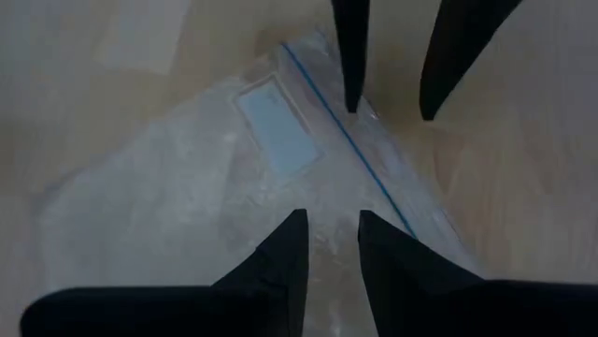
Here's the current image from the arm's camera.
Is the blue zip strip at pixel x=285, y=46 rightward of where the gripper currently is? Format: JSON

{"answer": false}

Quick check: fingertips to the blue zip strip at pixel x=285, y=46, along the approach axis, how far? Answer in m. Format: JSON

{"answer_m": 0.072}

